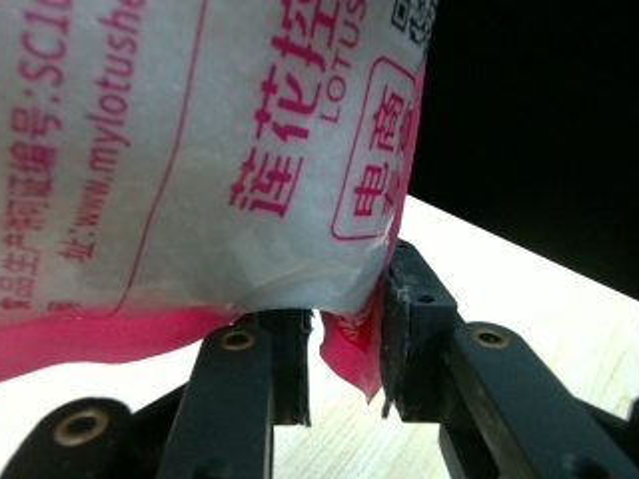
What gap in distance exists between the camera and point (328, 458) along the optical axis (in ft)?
0.49

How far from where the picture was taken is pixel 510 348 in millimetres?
70

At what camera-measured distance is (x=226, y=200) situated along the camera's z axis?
67mm

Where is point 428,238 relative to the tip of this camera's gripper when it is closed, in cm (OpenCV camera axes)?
(7.3, -0.8, 20.0)

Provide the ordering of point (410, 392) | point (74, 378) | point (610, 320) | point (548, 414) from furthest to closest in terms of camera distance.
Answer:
point (610, 320) > point (74, 378) > point (410, 392) > point (548, 414)

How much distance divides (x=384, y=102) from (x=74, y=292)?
0.193 feet

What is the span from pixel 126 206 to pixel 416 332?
5.2 centimetres

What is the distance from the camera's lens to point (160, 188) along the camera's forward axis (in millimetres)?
61

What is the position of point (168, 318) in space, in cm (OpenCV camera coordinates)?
(-2.8, 1.5, 8.0)

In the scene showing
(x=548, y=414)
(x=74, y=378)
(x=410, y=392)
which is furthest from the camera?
(x=74, y=378)

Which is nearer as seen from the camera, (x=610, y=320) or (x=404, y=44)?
(x=404, y=44)

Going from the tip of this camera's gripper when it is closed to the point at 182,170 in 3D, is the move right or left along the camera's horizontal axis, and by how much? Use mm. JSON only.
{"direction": "left", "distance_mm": 24}

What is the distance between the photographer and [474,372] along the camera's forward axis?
0.06 meters

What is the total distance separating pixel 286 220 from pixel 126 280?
1.10 inches

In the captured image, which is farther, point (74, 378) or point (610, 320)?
point (610, 320)

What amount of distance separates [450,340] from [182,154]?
0.05 metres

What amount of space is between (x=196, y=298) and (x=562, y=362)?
0.22 m

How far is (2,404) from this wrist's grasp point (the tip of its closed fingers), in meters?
0.13

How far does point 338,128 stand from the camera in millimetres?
69

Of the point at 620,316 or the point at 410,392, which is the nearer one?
the point at 410,392

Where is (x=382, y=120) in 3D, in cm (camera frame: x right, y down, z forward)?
(1.0, -2.0, 7.3)

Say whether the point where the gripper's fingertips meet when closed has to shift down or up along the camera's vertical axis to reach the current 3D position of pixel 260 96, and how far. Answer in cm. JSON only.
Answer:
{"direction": "up", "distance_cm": 2.8}

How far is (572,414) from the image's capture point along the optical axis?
0.184 feet

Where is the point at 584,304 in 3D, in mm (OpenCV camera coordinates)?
(170, 42, 284)

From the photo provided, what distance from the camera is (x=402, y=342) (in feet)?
0.26

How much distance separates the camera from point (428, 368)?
3.09 inches

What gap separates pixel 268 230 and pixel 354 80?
0.03 metres
